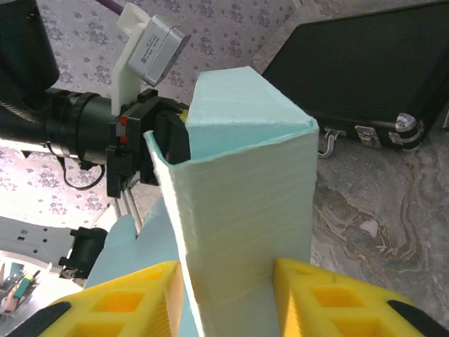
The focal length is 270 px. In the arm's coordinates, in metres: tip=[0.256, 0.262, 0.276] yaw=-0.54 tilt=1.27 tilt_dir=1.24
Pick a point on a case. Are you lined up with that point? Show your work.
Case: pixel (368, 74)
Going straight down, the gripper lands at: (228, 272)
Gap right in the picture ~ 0.111 m
Gap up in the picture ~ 0.302 m
Picture right, in the arm's axes = (cos(yaw), sin(yaw)) = (cos(-0.54), sin(-0.54)) = (0.858, -0.514)
Picture up, in the arm's axes = (-sin(yaw), cos(yaw)) = (0.514, 0.858)
Move = gap right * picture right + gap up * picture up = 0.111 * (0.858, -0.514) + 0.302 * (0.514, 0.858) = (0.250, 0.202) m
Goal = tip + move = (0.256, 0.262) + (0.250, 0.202) = (0.506, 0.464) m
Distance to move = sqrt(0.250**2 + 0.202**2) = 0.321 m
Lined up (within 0.02 m)? 0.321 >= 0.02, so no
